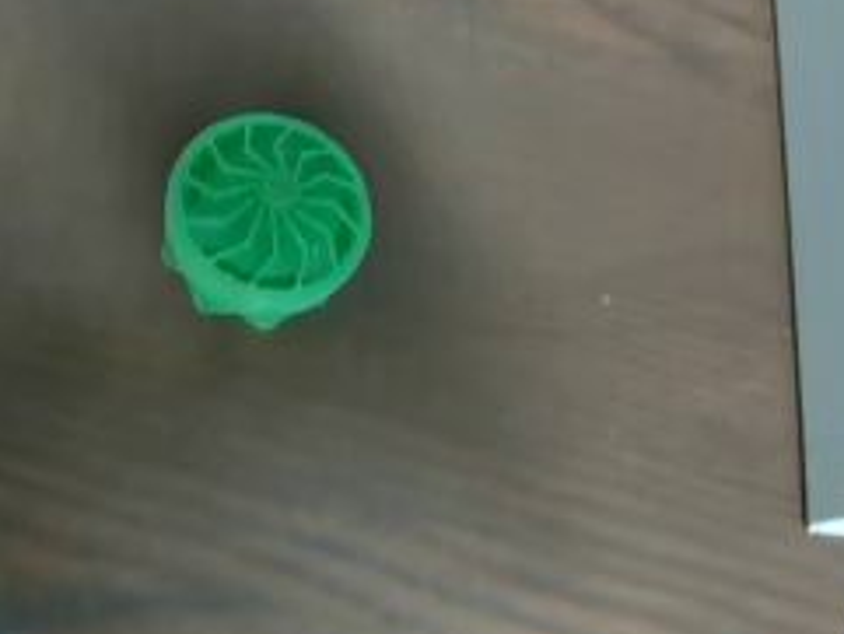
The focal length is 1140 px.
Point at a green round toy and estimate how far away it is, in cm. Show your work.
Location: (267, 218)
Edge pixels: (267, 113), (267, 327)
Size in the image = 327 − 113 = 214 px
True size ≈ 5.4 cm
Distance = focal length × true size / size in the image = 1140 × 5.4 / 214 = 28.8 cm
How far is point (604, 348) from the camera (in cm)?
31.7
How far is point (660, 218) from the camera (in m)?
0.334
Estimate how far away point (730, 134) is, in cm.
34.8
